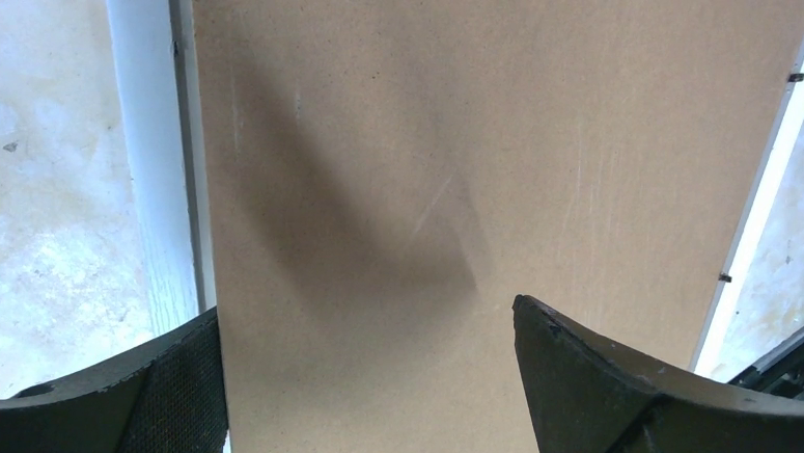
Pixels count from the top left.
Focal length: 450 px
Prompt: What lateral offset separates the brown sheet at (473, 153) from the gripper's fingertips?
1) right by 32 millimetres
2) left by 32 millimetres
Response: 1) right by 32 millimetres

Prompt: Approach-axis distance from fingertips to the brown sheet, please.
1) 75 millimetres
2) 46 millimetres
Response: 2) 46 millimetres

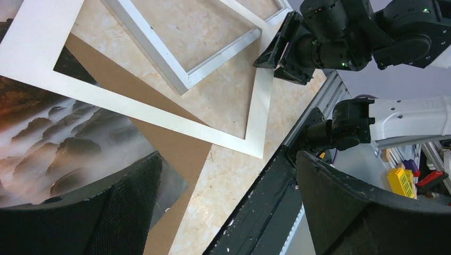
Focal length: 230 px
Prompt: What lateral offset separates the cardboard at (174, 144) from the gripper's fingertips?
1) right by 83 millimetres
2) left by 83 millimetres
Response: 2) left by 83 millimetres

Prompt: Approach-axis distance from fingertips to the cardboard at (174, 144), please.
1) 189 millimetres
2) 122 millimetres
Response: 2) 122 millimetres

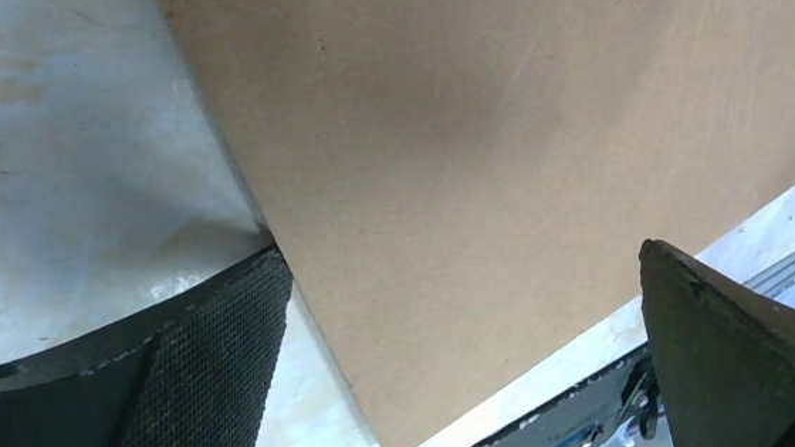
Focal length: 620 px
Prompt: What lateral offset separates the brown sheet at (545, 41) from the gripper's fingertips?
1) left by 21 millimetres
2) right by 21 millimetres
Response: 2) right by 21 millimetres

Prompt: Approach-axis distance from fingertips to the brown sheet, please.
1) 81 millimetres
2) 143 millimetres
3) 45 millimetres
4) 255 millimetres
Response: 3) 45 millimetres

